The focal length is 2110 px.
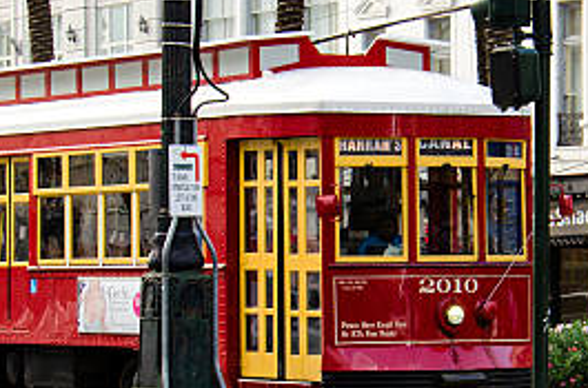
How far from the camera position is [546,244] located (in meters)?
14.9

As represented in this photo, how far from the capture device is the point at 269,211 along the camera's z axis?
64.1ft

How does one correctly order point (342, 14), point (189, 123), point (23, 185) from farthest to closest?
point (342, 14) > point (23, 185) > point (189, 123)

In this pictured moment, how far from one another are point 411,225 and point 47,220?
447 centimetres

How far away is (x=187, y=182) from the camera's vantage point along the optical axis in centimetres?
1831

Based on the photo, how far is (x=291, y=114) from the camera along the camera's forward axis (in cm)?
1917

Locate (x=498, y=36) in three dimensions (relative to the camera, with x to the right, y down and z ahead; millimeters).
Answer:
(3298, -2545, 34037)

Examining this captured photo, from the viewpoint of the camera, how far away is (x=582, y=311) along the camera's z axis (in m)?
48.6

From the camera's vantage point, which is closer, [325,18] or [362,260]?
[362,260]

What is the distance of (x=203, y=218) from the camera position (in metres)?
19.5

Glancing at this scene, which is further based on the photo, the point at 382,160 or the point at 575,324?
the point at 575,324

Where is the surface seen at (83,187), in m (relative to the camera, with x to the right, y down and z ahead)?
(-2.12, -0.07, 21.30)

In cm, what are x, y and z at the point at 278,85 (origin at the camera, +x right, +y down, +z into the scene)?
(-14, -101, 1971)

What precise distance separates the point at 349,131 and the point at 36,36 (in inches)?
941

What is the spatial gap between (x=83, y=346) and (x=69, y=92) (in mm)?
2680

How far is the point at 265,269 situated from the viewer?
64.3 ft

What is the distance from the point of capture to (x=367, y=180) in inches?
755

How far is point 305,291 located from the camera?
62.9ft

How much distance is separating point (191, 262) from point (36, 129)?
4014 mm

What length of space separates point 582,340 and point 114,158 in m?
10.2

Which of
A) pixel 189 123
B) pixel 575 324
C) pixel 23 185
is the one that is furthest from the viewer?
pixel 575 324

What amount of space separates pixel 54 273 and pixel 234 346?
270 centimetres

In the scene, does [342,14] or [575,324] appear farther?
[342,14]
